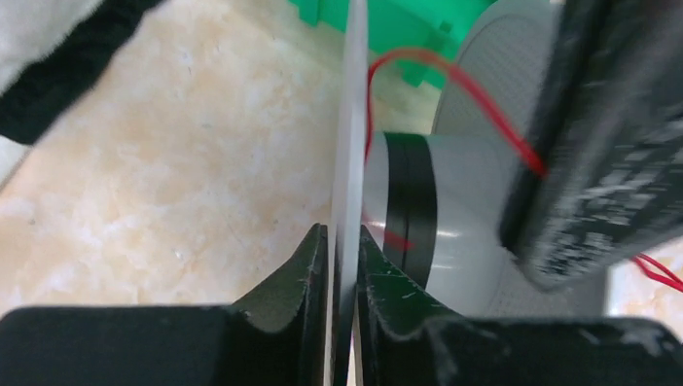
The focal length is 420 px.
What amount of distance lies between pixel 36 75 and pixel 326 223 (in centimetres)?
20.5

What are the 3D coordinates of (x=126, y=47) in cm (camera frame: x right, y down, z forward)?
(-15.6, -10.6, 30.0)

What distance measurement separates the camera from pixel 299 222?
0.293 meters

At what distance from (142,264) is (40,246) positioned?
6.7 cm

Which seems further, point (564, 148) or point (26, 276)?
point (26, 276)

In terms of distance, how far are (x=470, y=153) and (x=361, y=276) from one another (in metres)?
0.109

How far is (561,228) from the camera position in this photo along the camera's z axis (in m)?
0.076

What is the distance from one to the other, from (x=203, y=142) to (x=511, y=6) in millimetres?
215

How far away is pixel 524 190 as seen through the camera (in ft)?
0.271

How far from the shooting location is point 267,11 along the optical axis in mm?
316

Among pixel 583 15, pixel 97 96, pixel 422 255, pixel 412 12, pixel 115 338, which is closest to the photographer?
pixel 115 338

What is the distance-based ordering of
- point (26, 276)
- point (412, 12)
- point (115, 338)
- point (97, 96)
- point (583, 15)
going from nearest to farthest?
point (115, 338) < point (583, 15) < point (412, 12) < point (26, 276) < point (97, 96)

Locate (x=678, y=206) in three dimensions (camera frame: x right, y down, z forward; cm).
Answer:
(6.0, 0.2, 7.4)

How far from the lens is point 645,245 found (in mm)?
79

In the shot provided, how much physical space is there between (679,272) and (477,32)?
266mm

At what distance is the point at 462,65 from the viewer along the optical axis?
7.79 inches

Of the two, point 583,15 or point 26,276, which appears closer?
point 583,15

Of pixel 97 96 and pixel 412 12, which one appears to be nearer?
pixel 412 12

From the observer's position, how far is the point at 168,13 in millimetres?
307

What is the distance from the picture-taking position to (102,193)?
28.3cm

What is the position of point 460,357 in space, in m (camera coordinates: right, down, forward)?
(0.010, 0.013, 0.034)

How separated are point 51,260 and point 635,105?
0.320 meters

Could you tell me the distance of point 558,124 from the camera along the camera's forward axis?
0.243ft
